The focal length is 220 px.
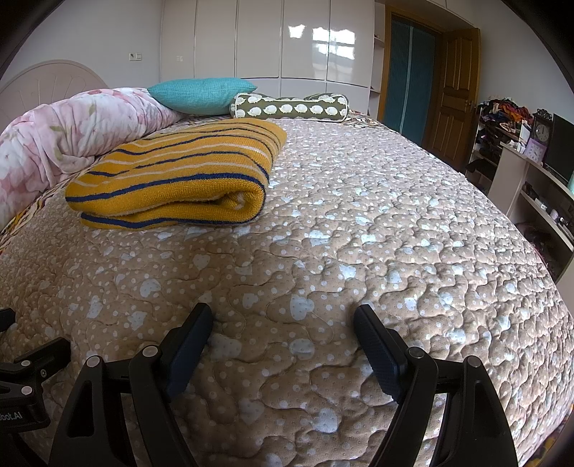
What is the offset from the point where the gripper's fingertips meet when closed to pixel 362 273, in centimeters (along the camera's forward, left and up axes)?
(0.9, -5.1, 2.0)

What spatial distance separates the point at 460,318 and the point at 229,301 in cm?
14.8

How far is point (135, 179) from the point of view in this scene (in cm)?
14.7

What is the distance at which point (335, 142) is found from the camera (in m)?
0.416

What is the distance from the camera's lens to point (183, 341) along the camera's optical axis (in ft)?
0.245

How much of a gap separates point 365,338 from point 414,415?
53mm

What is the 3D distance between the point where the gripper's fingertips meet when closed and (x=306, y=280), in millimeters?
21

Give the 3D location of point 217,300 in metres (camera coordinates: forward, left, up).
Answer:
(0.118, 0.037, -0.030)

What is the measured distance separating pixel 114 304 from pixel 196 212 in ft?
0.291

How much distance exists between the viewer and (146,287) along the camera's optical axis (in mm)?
121

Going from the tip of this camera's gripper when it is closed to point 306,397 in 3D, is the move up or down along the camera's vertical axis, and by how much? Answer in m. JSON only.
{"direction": "down", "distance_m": 0.029}

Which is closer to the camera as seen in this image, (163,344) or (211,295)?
(163,344)

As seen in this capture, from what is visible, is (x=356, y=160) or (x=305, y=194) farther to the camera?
(x=356, y=160)

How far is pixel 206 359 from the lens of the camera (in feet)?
0.298

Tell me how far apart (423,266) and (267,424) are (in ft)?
0.481

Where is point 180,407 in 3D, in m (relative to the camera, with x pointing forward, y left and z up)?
(0.071, 0.045, -0.071)

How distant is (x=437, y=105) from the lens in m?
1.970

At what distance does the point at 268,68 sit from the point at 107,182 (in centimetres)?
214.4

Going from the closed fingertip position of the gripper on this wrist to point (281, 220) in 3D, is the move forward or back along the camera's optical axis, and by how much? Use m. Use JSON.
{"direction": "forward", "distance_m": 0.048}

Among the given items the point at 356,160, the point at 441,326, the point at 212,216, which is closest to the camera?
the point at 441,326

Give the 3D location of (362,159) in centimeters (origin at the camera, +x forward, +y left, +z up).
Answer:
(34.0, -13.5, 15.1)

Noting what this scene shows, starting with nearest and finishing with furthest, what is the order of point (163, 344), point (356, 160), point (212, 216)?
point (163, 344), point (212, 216), point (356, 160)

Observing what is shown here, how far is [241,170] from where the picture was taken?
0.141 meters

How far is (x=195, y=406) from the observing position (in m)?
0.073

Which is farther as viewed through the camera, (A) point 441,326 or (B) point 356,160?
(B) point 356,160

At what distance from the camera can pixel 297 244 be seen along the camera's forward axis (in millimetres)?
157

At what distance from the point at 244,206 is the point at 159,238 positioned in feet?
0.261
